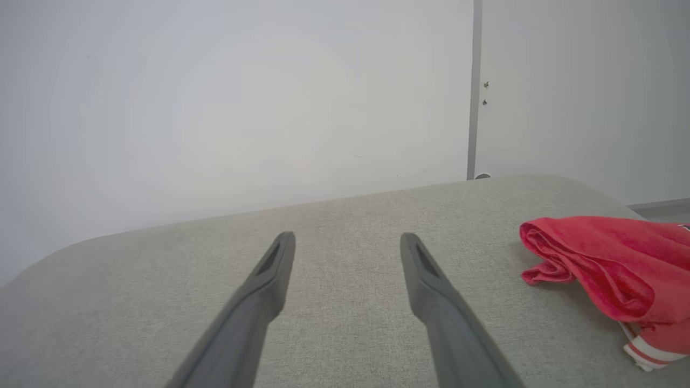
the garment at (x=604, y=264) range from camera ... 20 cm
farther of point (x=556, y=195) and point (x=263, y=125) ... point (x=263, y=125)
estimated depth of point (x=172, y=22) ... 50 cm
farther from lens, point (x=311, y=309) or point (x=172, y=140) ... point (x=172, y=140)
